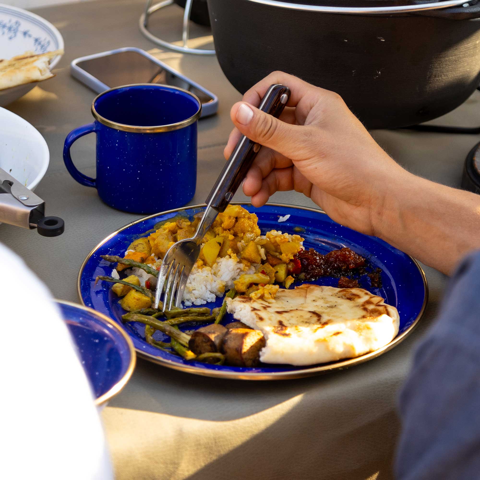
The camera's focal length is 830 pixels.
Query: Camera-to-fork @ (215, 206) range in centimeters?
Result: roughly 59.4 centimeters
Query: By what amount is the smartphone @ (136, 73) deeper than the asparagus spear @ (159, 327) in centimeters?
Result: roughly 32.1 centimeters
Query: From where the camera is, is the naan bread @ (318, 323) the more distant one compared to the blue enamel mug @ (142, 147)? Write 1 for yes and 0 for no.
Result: 0
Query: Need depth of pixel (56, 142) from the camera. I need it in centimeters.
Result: roughly 74.6 centimeters
